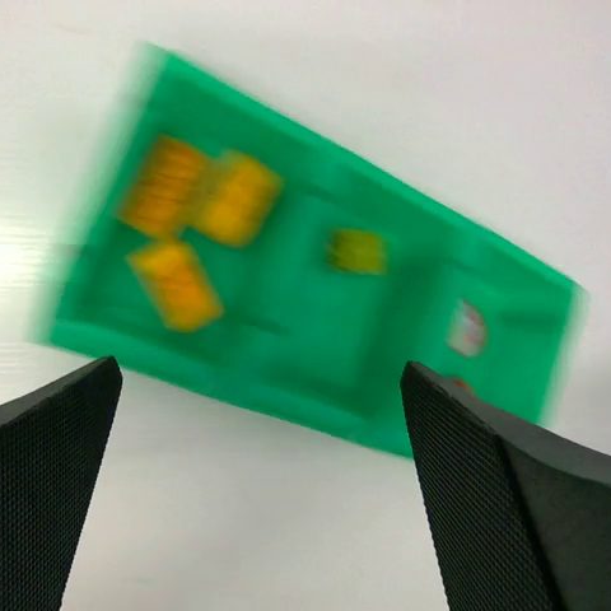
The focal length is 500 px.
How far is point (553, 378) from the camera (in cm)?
38.3
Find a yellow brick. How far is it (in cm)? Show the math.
Pixel: (168, 266)
Opposite edges: (154, 243), (201, 326)
Span in pixels = sqrt((201 - 154)**2 + (326 - 243)**2) = 95 px
True span ~ 6.4 cm
Distance from the camera = focal length * true span / span in pixels = 500 * 6.4 / 95 = 33.7 cm
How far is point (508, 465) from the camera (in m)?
0.081
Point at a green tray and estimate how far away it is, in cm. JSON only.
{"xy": [312, 343], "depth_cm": 38.3}
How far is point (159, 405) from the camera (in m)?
0.347
